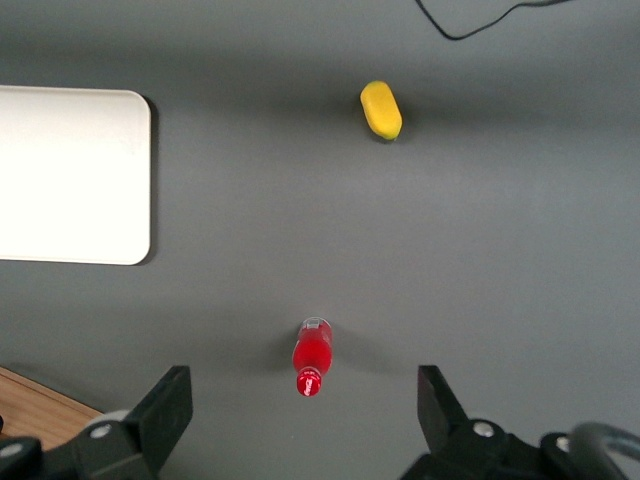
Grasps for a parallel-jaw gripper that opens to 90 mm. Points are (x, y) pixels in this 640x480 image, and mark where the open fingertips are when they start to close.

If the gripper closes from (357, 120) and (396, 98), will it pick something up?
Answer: Yes

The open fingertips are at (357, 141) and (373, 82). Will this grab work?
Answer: No

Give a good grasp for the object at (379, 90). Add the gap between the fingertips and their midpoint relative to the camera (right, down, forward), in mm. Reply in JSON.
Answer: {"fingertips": [[360, 123], [398, 105]], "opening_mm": 63, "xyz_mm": [81, -188, 572]}

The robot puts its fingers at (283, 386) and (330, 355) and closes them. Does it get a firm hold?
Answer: Yes

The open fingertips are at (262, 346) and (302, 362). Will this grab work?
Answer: No

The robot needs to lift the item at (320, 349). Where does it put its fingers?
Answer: [[290, 365], [331, 369]]

